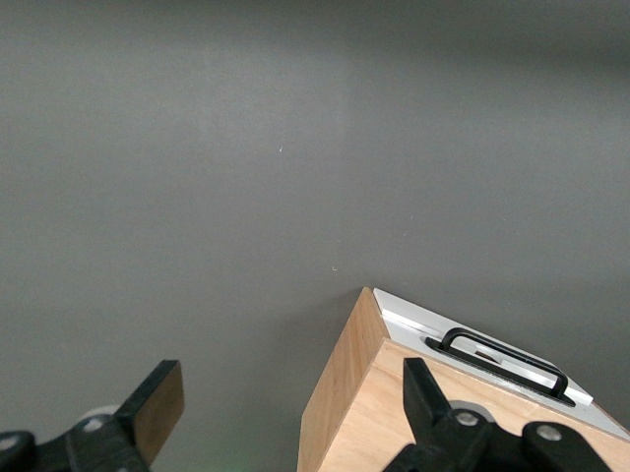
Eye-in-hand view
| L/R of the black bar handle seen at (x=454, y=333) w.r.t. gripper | right |
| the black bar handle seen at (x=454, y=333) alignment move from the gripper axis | right by 7.0 inches / down by 3.2 inches |
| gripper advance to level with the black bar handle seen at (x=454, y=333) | 11.8 inches |
